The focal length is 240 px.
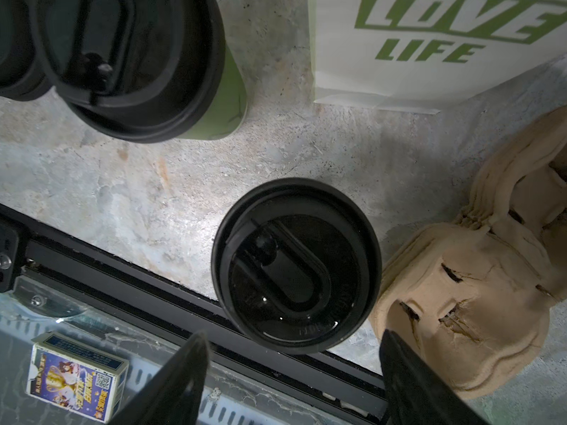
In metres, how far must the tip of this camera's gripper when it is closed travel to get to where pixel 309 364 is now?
0.187

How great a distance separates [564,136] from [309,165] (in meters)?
0.166

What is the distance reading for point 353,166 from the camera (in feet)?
0.717

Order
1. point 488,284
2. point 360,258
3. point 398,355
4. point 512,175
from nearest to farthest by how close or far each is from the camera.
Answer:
point 398,355, point 360,258, point 512,175, point 488,284

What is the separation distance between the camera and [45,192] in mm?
254

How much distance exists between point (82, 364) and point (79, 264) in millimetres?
93

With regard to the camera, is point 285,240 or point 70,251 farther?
point 70,251

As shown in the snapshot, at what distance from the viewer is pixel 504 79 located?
0.122 meters

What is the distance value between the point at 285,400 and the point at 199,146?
0.260m

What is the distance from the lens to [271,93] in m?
0.217

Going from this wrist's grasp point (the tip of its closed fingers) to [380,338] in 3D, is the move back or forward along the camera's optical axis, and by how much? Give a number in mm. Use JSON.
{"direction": "forward", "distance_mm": 72}

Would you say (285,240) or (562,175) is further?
(562,175)

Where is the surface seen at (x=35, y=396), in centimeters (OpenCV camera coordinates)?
(-25.4, 17.6, 25.9)

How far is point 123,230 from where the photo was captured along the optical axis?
0.251 m

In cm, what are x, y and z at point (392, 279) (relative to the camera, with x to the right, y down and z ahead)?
(7.8, 4.5, 16.8)

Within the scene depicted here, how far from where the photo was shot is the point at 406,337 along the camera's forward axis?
17.1 centimetres

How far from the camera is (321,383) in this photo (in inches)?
9.91

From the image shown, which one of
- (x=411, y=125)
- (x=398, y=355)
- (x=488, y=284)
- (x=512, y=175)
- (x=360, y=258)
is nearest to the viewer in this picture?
(x=398, y=355)

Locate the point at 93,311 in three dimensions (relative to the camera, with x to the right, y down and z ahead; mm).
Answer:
(-200, 97, 262)

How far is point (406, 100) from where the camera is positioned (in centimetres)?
17.1

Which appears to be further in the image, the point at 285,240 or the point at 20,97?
the point at 20,97

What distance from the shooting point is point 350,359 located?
24.6 cm

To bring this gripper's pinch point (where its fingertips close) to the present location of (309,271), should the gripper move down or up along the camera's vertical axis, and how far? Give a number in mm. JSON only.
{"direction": "up", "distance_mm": 24}

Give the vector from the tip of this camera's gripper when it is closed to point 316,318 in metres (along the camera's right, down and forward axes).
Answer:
(0.013, -0.002, 0.020)

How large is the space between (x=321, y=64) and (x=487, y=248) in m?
0.157

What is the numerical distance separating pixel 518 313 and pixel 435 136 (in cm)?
14.2

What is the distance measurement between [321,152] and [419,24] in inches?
5.22
